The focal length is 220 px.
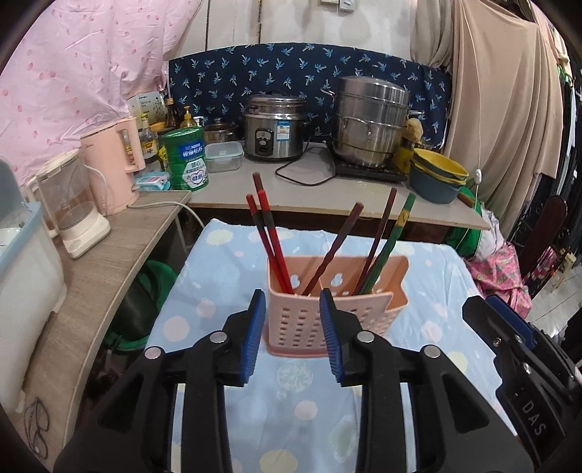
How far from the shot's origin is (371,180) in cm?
76.8

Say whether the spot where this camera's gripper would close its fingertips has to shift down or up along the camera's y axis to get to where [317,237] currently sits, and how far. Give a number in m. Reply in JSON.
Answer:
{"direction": "up", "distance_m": 0.031}

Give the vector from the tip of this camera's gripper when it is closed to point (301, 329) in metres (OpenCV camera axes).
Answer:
(0.012, 0.075, 0.119)

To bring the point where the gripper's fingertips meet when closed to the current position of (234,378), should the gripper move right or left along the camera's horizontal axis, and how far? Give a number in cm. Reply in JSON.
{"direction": "left", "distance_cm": 1.9}

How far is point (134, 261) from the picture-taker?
35.6cm

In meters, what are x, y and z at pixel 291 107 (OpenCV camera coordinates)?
(0.001, -0.467, 0.721)

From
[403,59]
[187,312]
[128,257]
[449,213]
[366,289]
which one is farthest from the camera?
[403,59]

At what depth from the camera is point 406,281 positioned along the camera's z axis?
424 mm

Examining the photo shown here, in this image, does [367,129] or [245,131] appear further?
[245,131]

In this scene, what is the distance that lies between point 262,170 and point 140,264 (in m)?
0.536

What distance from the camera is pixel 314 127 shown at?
101.6 cm

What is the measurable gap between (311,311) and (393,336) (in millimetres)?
201

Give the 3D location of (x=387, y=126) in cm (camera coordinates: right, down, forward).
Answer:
(31.9, -36.2, 62.9)

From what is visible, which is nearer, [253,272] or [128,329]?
[253,272]

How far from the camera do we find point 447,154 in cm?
86.7

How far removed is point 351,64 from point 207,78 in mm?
682

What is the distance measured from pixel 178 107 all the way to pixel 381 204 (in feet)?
3.492

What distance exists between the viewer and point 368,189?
0.710 meters

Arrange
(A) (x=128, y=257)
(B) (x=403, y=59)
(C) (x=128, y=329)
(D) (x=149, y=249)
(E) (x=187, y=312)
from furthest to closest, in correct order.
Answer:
(B) (x=403, y=59) → (C) (x=128, y=329) → (D) (x=149, y=249) → (A) (x=128, y=257) → (E) (x=187, y=312)

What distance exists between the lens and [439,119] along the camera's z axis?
2.618 feet

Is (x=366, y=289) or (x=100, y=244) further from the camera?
(x=100, y=244)

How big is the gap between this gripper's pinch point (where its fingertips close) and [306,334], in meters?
0.155

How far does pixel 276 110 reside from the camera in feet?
2.319

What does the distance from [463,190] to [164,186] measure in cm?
138.3

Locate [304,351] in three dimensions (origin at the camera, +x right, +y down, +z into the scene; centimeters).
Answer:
(1.8, 16.3, 28.8)

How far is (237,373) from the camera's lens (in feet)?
0.205

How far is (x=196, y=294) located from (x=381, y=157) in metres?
0.712
